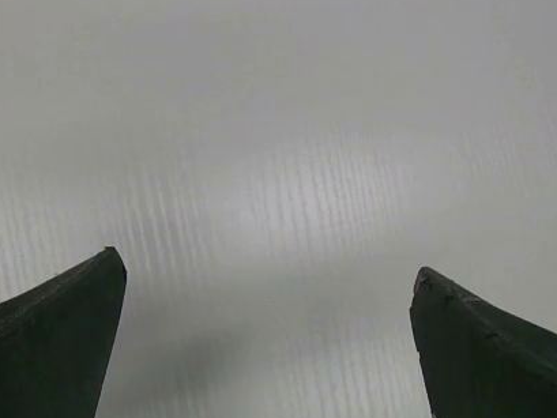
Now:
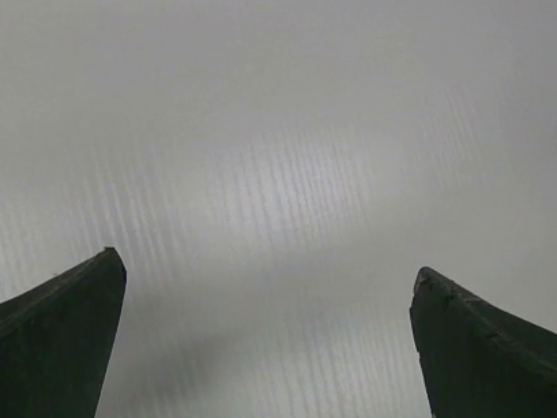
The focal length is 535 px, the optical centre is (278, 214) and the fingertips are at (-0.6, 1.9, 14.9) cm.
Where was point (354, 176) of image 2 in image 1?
[394, 185]
